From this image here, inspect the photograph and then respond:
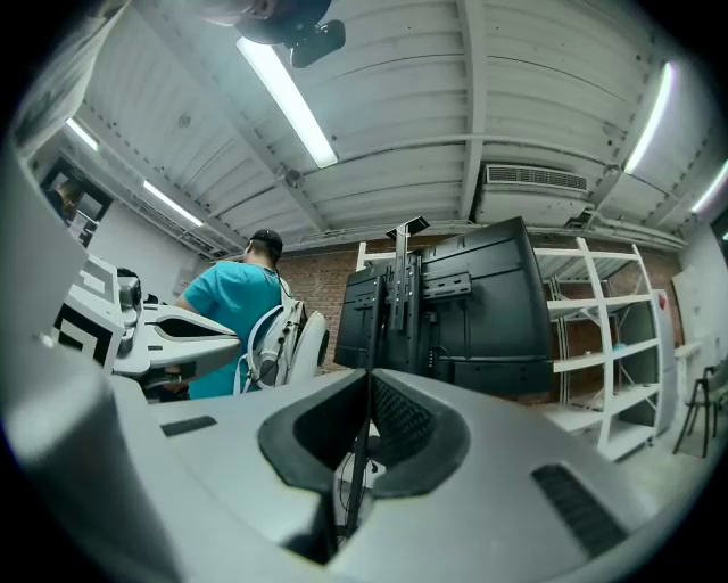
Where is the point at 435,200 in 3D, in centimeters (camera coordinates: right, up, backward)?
(78.1, 98.8, -175.5)

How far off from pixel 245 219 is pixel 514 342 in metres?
3.396

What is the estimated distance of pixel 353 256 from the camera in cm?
214.2

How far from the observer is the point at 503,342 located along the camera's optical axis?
0.467 m

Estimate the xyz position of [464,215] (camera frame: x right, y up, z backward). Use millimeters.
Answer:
(1108, 813, -1700)

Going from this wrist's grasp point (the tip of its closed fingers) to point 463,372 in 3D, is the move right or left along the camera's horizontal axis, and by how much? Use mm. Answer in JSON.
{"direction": "right", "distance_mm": 352}

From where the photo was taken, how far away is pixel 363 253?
1.379m

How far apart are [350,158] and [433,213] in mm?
1146

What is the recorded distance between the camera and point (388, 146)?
1.202 metres

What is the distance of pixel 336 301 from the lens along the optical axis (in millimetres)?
2014

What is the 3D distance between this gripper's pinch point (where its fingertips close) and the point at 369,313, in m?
0.896

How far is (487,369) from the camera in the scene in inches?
18.57

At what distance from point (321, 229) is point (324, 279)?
2.379 feet

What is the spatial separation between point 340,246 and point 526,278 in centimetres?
207.3

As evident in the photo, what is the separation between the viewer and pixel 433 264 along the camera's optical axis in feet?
2.598

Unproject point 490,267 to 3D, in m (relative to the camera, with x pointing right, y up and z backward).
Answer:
(0.484, 0.081, -0.581)

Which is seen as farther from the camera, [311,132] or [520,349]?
[311,132]

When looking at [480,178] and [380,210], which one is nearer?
[480,178]

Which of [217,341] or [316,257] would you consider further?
[316,257]

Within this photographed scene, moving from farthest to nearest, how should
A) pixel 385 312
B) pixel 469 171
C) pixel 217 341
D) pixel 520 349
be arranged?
pixel 469 171 → pixel 385 312 → pixel 520 349 → pixel 217 341

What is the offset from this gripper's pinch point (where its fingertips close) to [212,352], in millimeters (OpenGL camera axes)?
(-124, -2, -5)

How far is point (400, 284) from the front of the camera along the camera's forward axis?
781 mm

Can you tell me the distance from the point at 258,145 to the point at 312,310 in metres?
1.918

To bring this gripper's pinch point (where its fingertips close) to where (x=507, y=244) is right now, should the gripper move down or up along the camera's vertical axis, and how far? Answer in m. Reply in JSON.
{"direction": "up", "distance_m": 0.224}

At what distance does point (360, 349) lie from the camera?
3.099ft

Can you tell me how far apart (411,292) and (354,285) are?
1.989 ft

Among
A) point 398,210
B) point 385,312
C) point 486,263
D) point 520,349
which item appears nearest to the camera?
point 520,349
